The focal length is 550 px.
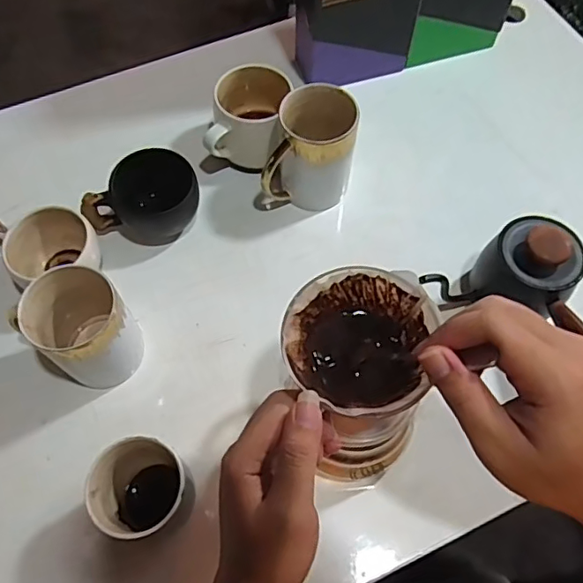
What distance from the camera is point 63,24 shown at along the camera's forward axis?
1.993m

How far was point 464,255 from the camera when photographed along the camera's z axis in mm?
558

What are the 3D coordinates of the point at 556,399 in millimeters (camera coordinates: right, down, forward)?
(118, 48, 247)

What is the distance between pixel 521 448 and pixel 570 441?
0.068 ft

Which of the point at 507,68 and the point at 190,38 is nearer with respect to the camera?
the point at 507,68

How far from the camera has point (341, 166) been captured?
494 millimetres

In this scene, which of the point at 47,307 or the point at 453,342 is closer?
the point at 453,342

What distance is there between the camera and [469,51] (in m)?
0.665

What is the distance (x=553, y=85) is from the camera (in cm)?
63.1

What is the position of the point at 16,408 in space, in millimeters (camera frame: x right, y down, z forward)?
(-236, 101, 465)

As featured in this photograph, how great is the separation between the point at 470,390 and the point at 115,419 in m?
0.321

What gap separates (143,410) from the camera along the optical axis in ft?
1.547

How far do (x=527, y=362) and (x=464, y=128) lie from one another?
1.405ft

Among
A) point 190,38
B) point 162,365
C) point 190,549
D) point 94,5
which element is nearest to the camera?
point 190,549

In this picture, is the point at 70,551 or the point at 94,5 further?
the point at 94,5

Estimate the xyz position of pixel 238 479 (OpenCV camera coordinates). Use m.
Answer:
(-0.030, 0.105, 0.306)

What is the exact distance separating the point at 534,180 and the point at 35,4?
2.217 meters

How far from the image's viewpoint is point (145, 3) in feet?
6.488

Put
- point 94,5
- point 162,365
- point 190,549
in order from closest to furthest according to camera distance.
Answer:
point 190,549, point 162,365, point 94,5

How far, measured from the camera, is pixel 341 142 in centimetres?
47.8

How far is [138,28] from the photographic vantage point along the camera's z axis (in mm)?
1884

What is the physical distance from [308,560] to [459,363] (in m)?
0.137

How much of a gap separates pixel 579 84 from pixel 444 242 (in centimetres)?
26.3
